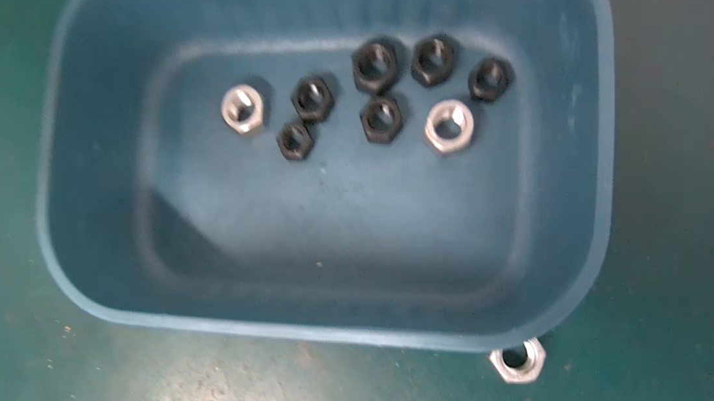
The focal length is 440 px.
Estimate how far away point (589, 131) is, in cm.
17.8
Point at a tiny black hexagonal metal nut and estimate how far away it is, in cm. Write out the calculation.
Pixel: (435, 48)
Edge pixels: (432, 36), (432, 85)
Span in pixels = 85 − 36 = 49 px
True span ≈ 2.6 cm
Distance = focal length × true span ÷ span in pixels = 440 × 2.6 ÷ 49 = 23.3 cm
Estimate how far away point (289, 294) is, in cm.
25.0
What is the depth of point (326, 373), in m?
0.244
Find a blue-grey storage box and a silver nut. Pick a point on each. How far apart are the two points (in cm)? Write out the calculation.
Blue-grey storage box: at (396, 244), depth ≈ 24.1 cm
Silver nut: at (518, 375), depth ≈ 21.9 cm
Difference in the image plane ≈ 8.4 cm
Depth difference = 24.1 − 21.9 = 2.2 cm
Straight-line distance = √(difference in the image plane² + depth difference²) = √(8.4² + 2.2²) = 8.7 cm
